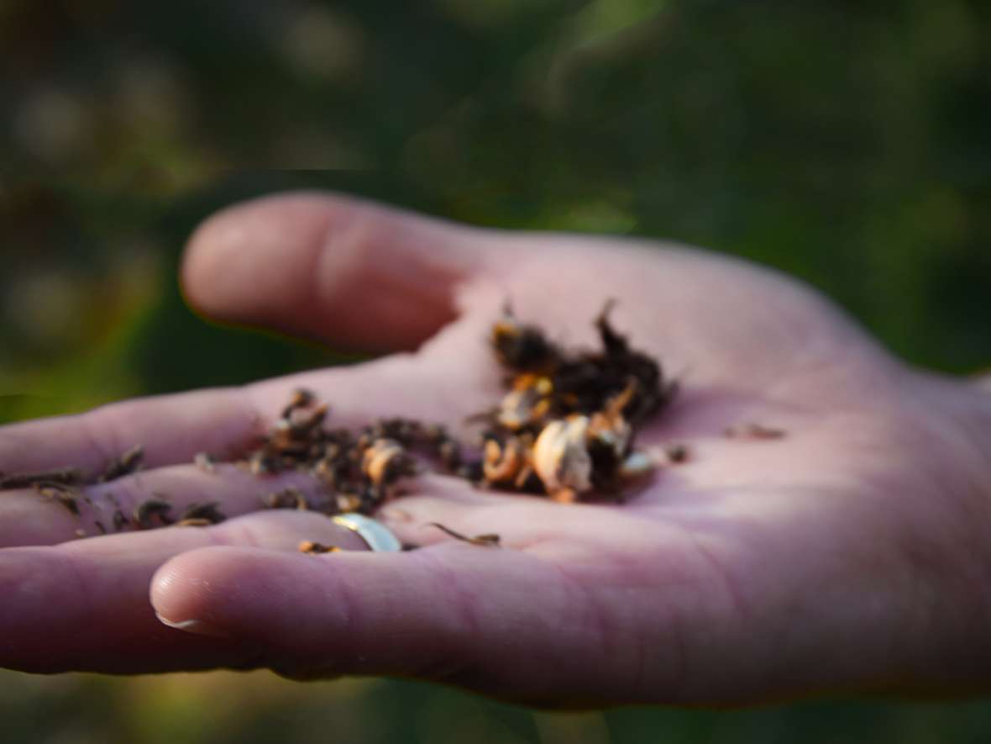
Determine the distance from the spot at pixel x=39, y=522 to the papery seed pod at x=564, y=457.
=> Around 0.084 m.
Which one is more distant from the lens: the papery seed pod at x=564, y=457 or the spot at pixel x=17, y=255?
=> The spot at pixel x=17, y=255 is the farther one.
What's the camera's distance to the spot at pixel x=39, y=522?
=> 0.222 m.
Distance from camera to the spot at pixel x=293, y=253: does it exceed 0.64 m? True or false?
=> false
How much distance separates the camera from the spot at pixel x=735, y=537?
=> The spot at pixel x=735, y=537 sits about 0.245 m away.
